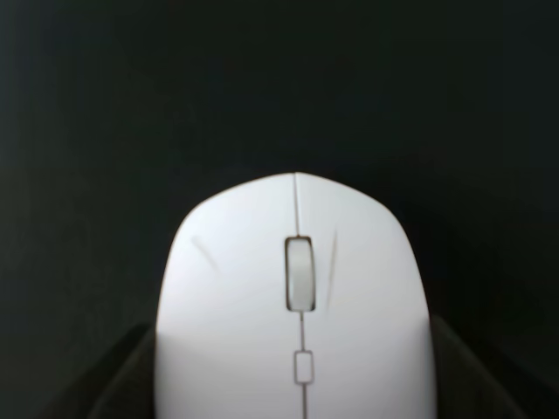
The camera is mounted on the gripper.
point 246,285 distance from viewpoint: 10.5 centimeters
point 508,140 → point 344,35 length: 5.3 centimeters
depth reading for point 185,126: 15.3 centimeters
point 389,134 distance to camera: 14.9 centimeters
